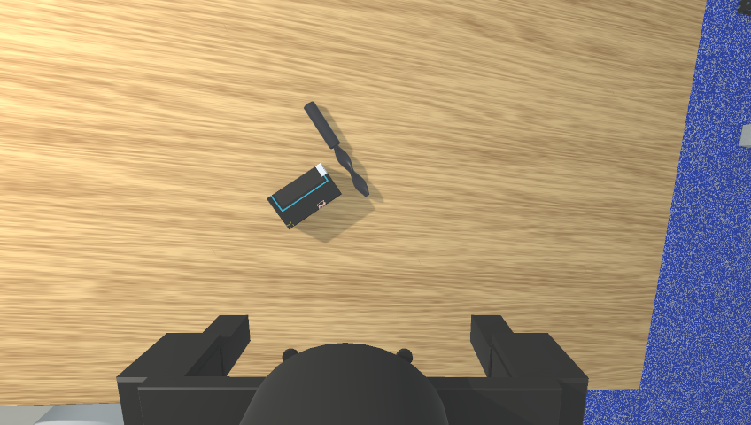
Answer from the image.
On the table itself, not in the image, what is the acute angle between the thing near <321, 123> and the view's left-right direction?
57 degrees

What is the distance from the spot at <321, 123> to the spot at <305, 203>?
6.8 centimeters

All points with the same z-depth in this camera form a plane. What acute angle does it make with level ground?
12 degrees

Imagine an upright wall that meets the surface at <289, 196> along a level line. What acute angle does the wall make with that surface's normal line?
0 degrees

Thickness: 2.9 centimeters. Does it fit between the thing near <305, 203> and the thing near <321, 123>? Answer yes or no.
no

